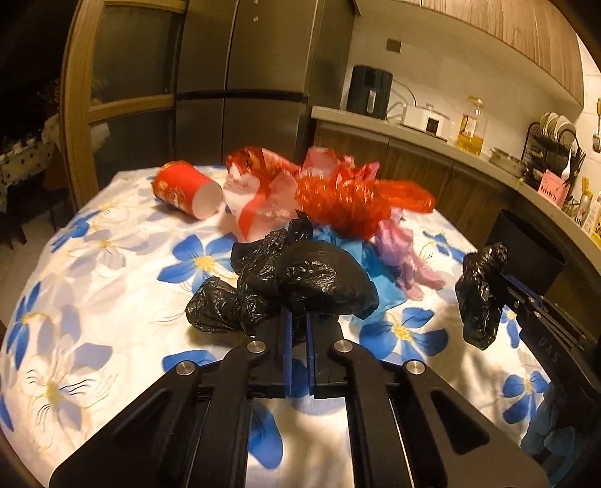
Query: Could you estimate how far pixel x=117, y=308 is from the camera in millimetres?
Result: 146
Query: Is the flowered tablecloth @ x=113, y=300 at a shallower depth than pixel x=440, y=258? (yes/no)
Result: yes
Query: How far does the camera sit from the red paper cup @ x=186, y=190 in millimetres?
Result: 257
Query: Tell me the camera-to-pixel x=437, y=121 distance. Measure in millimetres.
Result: 876
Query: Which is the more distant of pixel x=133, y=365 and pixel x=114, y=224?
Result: pixel x=114, y=224
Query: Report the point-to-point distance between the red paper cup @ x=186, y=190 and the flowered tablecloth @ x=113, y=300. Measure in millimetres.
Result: 160
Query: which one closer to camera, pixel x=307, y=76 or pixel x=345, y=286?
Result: pixel x=345, y=286
